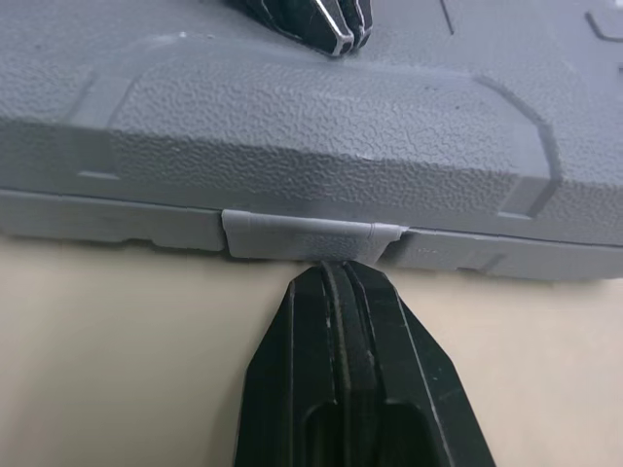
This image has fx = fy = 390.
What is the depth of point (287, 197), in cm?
7.5
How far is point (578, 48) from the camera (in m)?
0.102
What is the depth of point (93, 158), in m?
0.069
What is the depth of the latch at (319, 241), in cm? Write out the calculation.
Real size ≈ 3.6 cm
Edge pixels: (225, 233), (386, 247)
Apparent size = √((386 - 225)² + (247 - 233)²) = 162 px
Distance = focal length · real size / apparent size = 390 · 3.6 / 162 = 8.7 cm
